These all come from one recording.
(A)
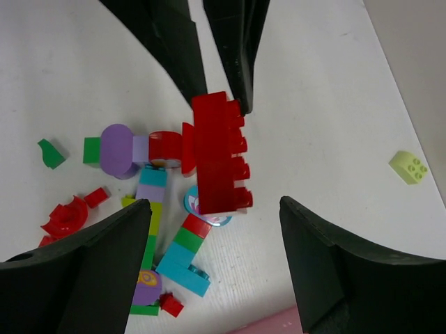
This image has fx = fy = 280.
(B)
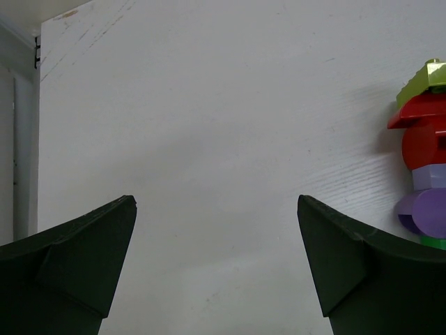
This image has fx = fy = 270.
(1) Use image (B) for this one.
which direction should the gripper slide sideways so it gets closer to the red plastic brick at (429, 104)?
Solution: Right.
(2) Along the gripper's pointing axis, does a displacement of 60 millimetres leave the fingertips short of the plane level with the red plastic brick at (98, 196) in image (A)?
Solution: Yes.
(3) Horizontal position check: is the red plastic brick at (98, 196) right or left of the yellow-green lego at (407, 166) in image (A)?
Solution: Left.
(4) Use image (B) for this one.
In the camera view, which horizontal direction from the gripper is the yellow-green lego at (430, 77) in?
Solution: Right.
